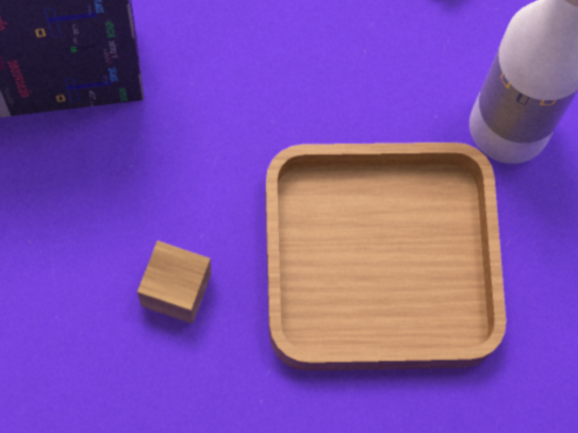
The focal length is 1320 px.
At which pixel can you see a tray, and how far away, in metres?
(383,256), 0.940 metres

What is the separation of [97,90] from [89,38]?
82 mm

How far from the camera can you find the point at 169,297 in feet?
2.912

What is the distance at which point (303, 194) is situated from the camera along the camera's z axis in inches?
37.51

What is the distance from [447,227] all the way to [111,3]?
0.291 m

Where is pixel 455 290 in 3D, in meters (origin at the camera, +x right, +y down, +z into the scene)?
(0.117, 0.053, 0.934)

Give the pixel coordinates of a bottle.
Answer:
(540, 67)

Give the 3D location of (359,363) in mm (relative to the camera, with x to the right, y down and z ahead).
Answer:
(48, 99, 896)

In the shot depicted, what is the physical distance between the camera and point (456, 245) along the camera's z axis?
3.100ft

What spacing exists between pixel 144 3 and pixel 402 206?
249 mm

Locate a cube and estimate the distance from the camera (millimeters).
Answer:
(175, 282), 891 millimeters

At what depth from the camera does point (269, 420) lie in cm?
90.3

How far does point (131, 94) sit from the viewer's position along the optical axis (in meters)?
0.960

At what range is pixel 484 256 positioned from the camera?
935 millimetres

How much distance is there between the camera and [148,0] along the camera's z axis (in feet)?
3.283

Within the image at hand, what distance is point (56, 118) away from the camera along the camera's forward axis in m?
0.967
